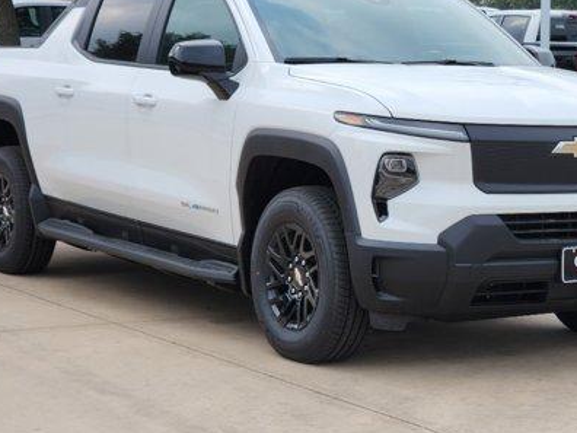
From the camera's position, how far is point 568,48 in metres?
27.6

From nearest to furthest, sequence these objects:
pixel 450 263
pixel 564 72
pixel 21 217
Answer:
pixel 450 263, pixel 564 72, pixel 21 217

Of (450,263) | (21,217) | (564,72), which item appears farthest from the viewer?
(21,217)

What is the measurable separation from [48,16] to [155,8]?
53.8 feet

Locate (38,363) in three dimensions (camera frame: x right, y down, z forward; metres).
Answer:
(-1.13, 0.67, 7.13)

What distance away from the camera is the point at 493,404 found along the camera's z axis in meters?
6.47

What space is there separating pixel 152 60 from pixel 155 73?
0.50ft

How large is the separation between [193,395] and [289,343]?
0.75m

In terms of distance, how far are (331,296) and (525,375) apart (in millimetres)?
972

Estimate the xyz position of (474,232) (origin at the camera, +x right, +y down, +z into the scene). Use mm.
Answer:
(786, 68, 6603)

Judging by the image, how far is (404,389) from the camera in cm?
673

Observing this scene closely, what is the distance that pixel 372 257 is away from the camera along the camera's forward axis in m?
6.69

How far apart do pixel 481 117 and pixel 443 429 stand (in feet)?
4.70

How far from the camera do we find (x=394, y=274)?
667 centimetres

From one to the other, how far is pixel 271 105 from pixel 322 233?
725 mm

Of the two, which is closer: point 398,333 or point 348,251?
point 348,251

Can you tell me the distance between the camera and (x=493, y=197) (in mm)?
6674

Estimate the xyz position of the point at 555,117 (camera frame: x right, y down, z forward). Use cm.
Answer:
(117, -43, 682)

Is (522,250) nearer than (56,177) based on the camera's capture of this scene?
Yes

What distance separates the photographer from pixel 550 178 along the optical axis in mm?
6819

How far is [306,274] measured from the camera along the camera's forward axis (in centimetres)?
712

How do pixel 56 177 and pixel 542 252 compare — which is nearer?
pixel 542 252

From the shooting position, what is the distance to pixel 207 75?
25.0 ft
